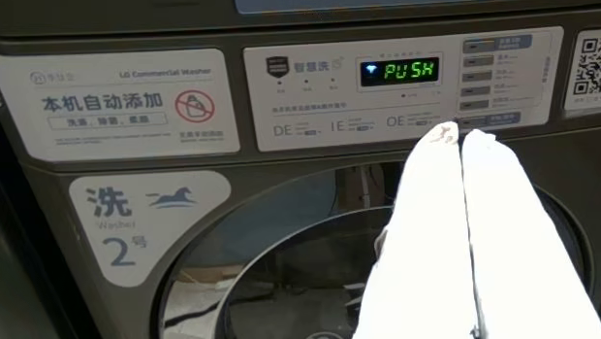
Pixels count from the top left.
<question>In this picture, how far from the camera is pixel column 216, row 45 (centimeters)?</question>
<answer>53.4</answer>
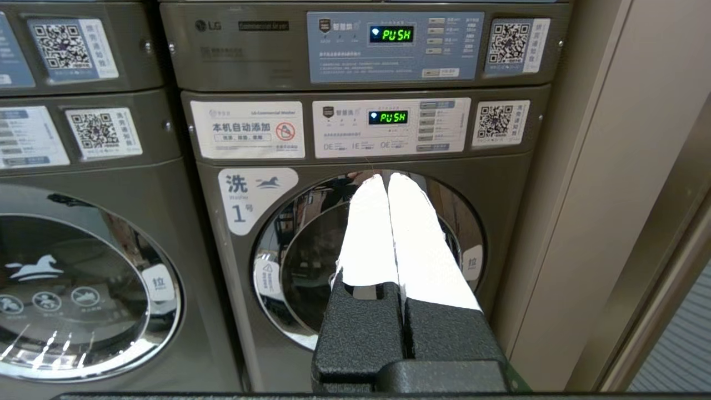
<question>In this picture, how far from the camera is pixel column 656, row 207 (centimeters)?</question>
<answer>77.0</answer>
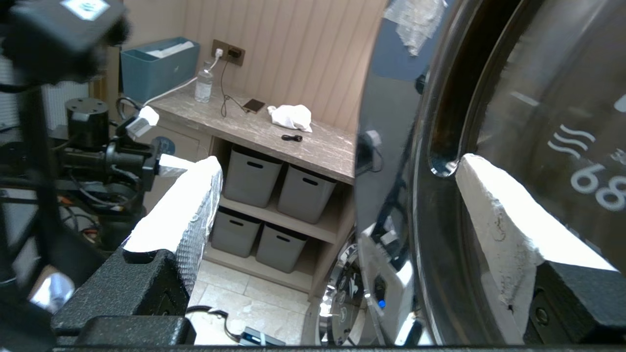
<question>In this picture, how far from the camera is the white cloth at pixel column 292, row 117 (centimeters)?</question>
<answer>158.6</answer>
